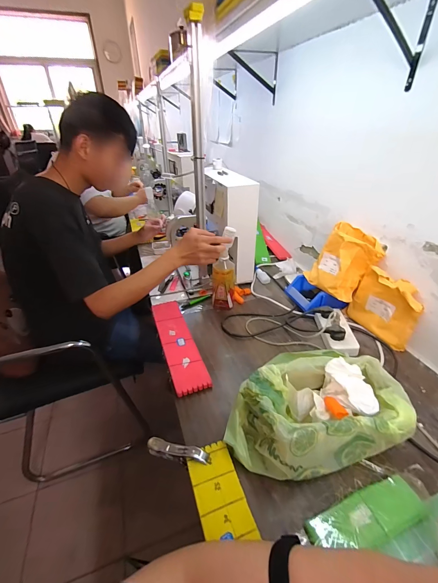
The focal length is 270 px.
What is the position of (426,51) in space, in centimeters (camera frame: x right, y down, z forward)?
(41.0, -47.6, 52.8)

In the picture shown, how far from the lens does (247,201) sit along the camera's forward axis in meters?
0.785

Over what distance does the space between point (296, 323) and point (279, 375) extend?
344mm

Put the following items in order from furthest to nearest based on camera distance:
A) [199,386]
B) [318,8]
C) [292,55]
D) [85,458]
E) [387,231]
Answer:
[85,458] > [292,55] > [318,8] > [387,231] > [199,386]

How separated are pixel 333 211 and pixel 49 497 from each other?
4.722ft

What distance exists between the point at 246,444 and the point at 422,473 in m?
0.297

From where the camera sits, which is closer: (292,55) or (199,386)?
(199,386)

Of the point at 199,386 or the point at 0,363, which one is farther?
the point at 0,363

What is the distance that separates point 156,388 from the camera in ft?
3.535

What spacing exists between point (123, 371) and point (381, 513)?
2.516 ft

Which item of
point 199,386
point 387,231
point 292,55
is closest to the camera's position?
point 199,386

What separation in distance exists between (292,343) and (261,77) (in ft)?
3.386

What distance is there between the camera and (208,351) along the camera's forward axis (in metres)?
0.678

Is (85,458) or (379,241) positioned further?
(85,458)

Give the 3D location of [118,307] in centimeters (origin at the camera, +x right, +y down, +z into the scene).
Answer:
(-27.0, 4.3, 71.7)

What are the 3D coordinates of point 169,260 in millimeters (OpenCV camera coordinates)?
(-130, -82, 698)

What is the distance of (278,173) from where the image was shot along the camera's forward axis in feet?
3.650

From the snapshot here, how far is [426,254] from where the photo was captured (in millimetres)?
602

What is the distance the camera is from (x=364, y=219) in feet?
2.487

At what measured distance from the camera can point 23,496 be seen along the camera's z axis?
0.993 m

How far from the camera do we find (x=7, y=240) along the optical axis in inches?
29.84

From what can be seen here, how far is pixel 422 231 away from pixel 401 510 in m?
0.540

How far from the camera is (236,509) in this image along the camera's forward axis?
1.301 feet
